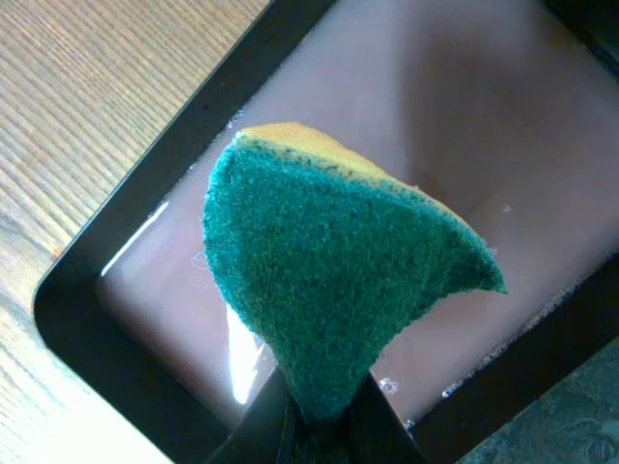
dist pixel (328, 306) to the sponge @ (330, 270) ... 0.006 m
camera depth of the sponge @ (330, 270) ... 0.067 m
sensor-to-pixel (156, 267) distance ... 0.221 m
